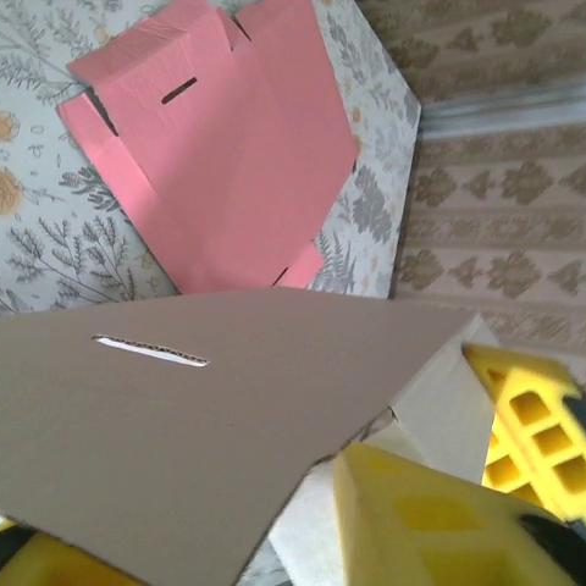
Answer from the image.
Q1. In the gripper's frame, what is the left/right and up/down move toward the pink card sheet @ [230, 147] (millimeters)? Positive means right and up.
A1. [-36, 8]

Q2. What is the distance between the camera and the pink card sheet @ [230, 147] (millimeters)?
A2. 399

